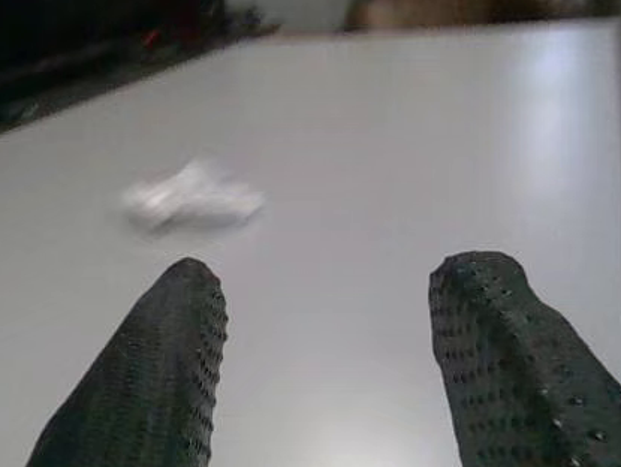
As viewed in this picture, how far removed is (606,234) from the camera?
1.196 ft

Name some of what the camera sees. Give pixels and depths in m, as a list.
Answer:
- scrap (192,196): 0.422 m

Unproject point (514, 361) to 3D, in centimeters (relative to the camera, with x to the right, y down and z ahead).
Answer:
(2.3, 1.5, 7.1)

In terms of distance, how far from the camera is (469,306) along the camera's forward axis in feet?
0.278

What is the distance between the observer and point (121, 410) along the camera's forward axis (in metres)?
0.063

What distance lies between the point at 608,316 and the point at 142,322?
0.885 feet

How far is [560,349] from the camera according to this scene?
70mm

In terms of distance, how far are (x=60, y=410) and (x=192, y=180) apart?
15.47 inches

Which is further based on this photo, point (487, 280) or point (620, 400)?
point (487, 280)

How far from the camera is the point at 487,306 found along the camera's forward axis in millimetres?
80

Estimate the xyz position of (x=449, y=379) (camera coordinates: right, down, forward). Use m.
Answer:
(0.021, 0.022, 0.094)

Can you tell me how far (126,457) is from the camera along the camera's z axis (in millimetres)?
58

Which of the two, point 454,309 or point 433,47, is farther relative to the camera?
point 433,47

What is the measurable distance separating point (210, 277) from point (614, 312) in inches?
10.11

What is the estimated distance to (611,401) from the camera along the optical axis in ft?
0.208

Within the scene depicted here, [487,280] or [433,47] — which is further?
[433,47]

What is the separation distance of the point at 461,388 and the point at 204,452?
0.037 metres

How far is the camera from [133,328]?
0.246 feet
